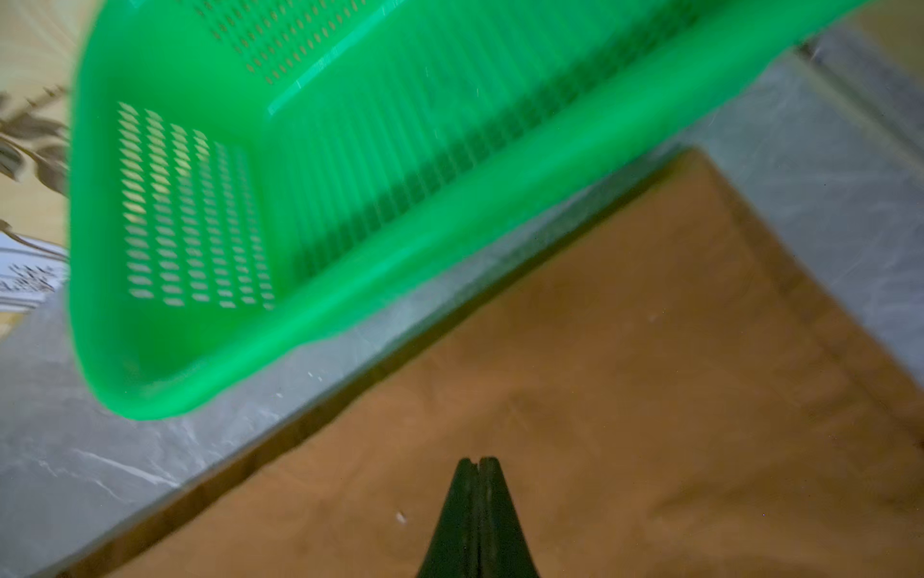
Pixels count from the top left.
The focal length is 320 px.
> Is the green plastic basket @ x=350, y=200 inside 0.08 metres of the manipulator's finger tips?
no
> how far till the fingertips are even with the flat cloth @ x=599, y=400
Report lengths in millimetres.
61
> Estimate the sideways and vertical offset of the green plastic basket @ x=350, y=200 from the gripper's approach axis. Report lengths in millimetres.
85 to the left, then 40 up
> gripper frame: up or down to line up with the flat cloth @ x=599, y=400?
down
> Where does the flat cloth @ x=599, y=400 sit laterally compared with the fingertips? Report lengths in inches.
2.5 to the right
